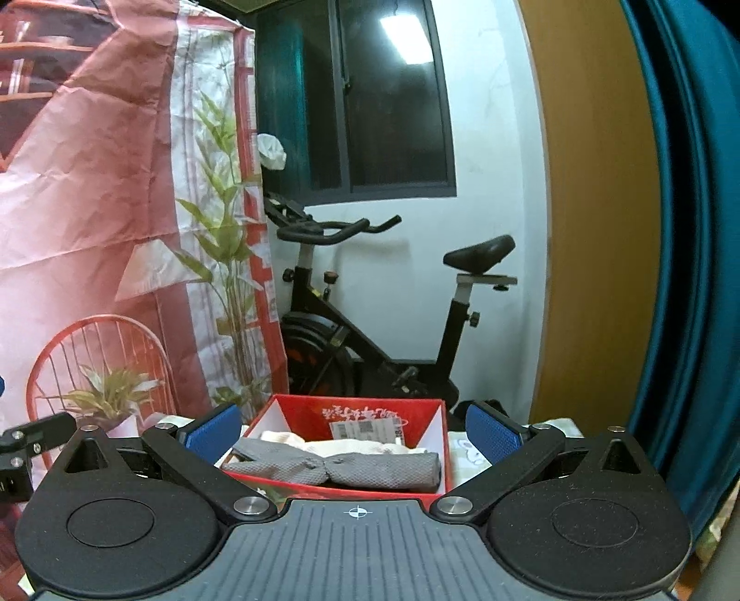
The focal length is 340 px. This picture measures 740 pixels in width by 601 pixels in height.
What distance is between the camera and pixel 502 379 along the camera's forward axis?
143.7 centimetres

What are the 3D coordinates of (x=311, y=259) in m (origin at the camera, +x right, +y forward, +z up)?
(-0.160, 1.275, 0.240)

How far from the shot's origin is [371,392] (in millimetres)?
1379

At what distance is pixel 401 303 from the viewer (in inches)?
58.52

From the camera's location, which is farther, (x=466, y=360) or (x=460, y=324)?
(x=466, y=360)

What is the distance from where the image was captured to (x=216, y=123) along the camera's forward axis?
0.864 meters

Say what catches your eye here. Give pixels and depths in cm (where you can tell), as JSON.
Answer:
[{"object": "teal curtain", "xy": [693, 230]}, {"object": "tan wooden panel", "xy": [597, 222], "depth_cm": 61.0}, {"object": "white shipping label", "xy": [367, 430], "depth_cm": 60.7}, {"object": "cream cloth", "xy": [342, 446]}]

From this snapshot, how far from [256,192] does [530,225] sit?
0.980 meters

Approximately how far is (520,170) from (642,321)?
794 millimetres

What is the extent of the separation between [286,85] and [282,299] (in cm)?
123.5

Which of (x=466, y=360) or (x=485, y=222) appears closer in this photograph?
(x=485, y=222)

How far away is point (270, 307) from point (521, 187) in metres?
1.068

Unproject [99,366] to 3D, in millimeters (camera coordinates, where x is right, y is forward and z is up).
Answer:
(-554, 599, -95)

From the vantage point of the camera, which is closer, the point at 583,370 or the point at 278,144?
the point at 583,370

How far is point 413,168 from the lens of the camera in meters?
1.437

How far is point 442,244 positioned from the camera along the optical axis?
1.365m

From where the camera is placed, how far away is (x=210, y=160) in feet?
2.870

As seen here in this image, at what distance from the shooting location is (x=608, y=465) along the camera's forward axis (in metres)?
0.069
